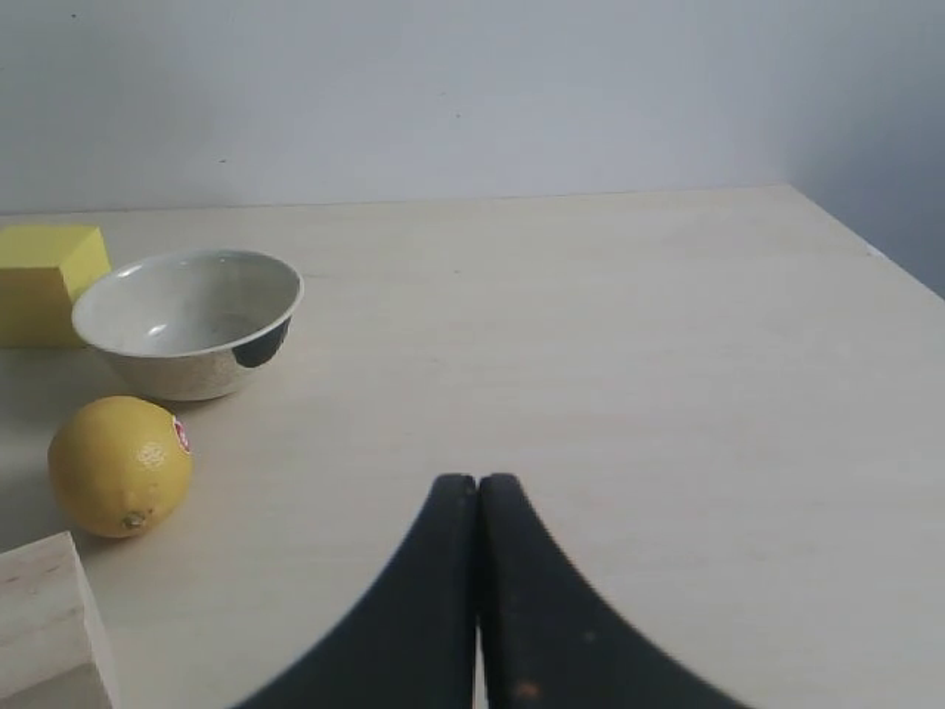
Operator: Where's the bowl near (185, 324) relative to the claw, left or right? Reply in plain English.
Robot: Confirmed: left.
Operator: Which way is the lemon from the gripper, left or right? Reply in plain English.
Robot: Pretty sure it's left.
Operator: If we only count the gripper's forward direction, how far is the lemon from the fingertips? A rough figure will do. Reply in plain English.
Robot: About 178 mm, forward only.
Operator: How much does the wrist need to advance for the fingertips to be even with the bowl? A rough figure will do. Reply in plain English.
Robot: About 346 mm.
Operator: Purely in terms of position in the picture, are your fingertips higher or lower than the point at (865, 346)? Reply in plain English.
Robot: In the picture, the fingertips appear lower than the point at (865, 346).
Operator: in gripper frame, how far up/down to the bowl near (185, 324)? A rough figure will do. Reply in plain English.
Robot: Shift 90 mm down.
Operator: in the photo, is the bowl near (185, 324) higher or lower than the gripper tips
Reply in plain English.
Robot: In the photo, the bowl near (185, 324) appears higher than the gripper tips.
